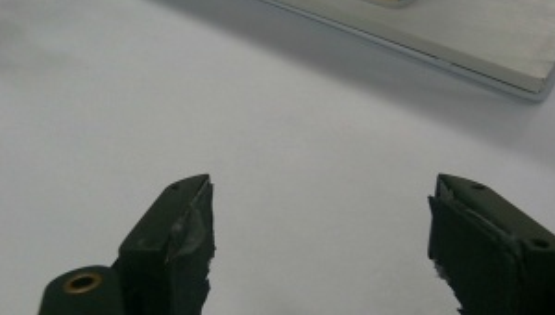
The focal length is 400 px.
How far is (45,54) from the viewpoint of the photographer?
12.40 inches

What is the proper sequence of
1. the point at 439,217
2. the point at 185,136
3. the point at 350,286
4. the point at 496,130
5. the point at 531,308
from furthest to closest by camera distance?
the point at 185,136 > the point at 496,130 > the point at 350,286 > the point at 439,217 > the point at 531,308

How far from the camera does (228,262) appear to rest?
0.620 ft

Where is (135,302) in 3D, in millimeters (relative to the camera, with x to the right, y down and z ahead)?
(-25, 25, 70)

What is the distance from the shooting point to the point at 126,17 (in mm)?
336

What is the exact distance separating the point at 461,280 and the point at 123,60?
0.281 metres

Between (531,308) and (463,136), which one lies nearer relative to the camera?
(531,308)

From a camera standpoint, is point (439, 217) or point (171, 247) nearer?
point (171, 247)

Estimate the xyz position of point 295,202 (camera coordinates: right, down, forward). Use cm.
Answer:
(0.9, 2.3, 20.5)

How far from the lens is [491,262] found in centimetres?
7.5

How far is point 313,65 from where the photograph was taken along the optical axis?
268 mm

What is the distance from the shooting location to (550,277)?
67 millimetres

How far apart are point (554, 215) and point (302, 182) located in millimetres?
122

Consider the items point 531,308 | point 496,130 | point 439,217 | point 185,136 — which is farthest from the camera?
point 185,136

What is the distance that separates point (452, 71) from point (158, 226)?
0.223 meters

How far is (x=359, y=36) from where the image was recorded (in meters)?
0.277

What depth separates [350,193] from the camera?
0.205 m

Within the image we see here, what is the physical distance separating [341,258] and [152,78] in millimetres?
183

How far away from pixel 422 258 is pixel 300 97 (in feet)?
0.399

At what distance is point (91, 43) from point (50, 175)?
0.128 meters

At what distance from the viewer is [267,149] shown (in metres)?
0.229

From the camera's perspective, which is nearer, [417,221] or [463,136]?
[417,221]

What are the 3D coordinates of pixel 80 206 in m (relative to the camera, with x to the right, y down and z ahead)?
(-0.107, 0.027, 0.220)
